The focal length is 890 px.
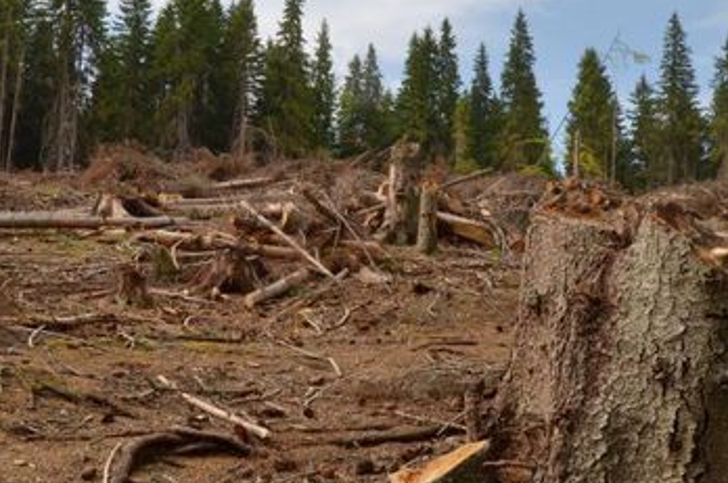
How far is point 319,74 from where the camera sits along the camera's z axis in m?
62.3

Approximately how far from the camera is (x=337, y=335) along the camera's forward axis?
345 inches

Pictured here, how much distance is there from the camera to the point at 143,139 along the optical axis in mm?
50680

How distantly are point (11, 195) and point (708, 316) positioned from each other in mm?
17360

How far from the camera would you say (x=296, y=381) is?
6685 mm

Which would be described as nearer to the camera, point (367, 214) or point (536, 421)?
point (536, 421)

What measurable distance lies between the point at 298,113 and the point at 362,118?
13.3 metres

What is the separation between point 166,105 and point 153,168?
104ft

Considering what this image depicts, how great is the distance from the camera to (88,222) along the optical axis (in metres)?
14.4

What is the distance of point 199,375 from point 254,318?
2892mm

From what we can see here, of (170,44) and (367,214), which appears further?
(170,44)

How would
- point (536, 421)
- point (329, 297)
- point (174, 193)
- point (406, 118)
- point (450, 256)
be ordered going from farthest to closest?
point (406, 118), point (174, 193), point (450, 256), point (329, 297), point (536, 421)

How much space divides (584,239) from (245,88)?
54.2m

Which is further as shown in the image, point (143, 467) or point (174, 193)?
point (174, 193)

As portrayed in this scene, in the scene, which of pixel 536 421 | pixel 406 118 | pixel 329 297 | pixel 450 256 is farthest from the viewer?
pixel 406 118

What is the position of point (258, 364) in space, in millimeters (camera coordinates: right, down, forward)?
(-859, 1002, 7186)

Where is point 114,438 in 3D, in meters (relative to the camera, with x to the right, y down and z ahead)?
(-1.41, 1.11, 4.91)

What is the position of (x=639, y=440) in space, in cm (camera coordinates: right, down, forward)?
(62, 46, 210)

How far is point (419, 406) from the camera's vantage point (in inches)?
238

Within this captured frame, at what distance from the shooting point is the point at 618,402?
2.14 m

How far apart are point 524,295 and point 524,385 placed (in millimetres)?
261

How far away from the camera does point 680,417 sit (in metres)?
2.07

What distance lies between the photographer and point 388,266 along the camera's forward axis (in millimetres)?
11464
